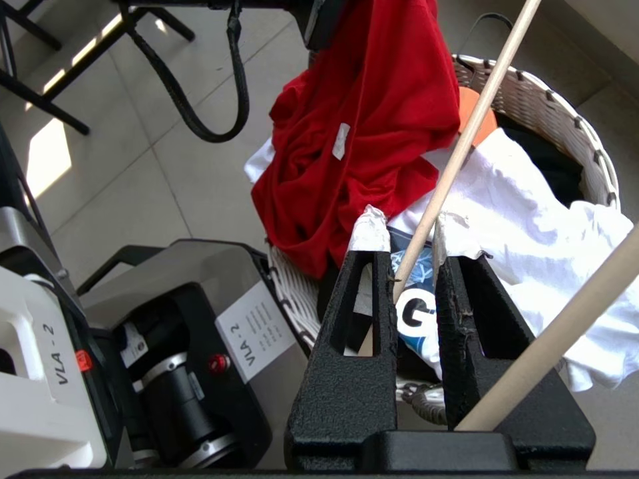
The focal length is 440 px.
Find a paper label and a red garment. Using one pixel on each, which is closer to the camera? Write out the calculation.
Paper label: at (258, 338), depth ≈ 56.5 cm
Red garment: at (377, 85), depth ≈ 36.3 cm
Comparison: 36.3 < 56.5
Closer to the camera: red garment
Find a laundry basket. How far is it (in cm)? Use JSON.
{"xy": [528, 102], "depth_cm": 43.6}
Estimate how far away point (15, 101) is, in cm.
136.0
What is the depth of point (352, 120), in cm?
38.0
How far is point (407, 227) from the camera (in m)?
0.419
